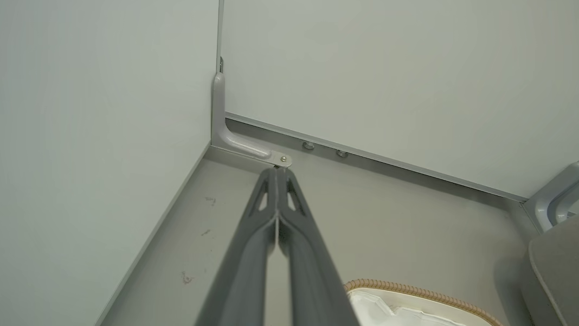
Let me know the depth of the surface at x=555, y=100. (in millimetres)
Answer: Roughly 591 millimetres from the viewpoint.
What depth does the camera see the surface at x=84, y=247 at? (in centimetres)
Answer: The surface at x=84, y=247 sits about 26.5 centimetres away.
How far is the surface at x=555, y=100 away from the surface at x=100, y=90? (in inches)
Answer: I'd say 32.9 inches.
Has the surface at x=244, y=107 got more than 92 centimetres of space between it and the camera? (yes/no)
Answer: No.
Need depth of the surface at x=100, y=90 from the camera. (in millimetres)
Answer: It's roughly 225 millimetres from the lens.
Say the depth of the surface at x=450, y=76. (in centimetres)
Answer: I'd estimate 58.7 centimetres.
